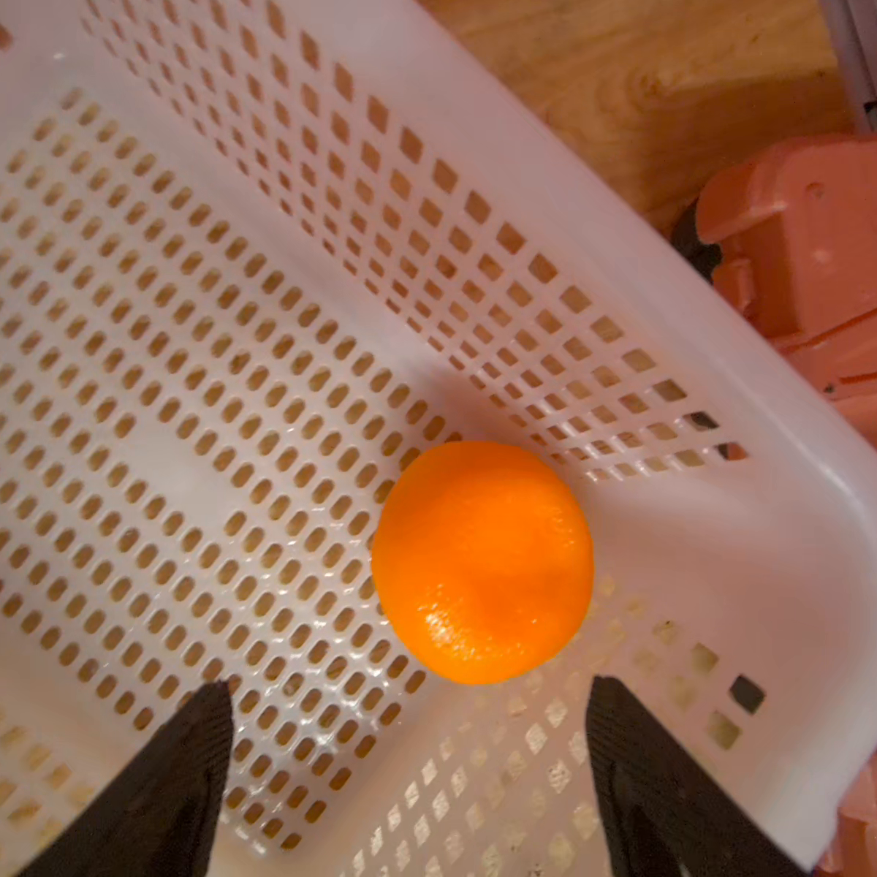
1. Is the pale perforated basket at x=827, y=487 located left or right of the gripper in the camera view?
right
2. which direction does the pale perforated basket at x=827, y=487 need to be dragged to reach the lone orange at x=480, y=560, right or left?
left
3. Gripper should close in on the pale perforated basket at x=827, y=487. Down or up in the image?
up
